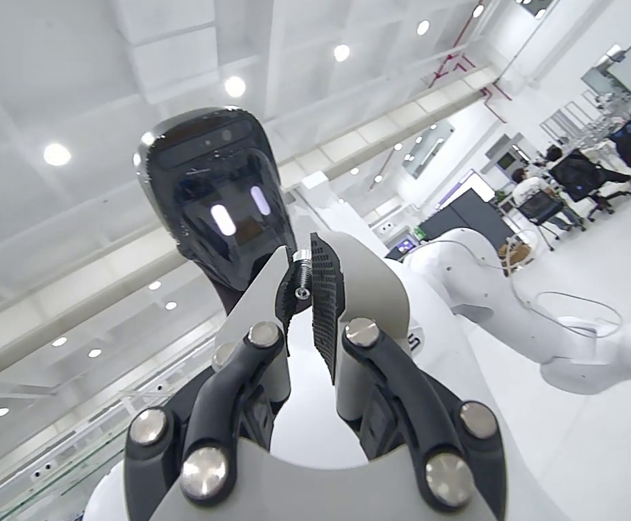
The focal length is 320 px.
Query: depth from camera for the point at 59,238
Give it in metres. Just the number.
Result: 4.01
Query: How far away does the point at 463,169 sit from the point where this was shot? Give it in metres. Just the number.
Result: 5.97
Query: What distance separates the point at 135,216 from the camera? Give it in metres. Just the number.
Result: 4.48
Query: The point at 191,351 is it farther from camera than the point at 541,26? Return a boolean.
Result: True
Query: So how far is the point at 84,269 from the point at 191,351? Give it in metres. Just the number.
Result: 2.56
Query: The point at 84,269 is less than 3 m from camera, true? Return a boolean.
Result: False
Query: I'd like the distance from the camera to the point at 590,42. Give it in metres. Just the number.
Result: 3.98
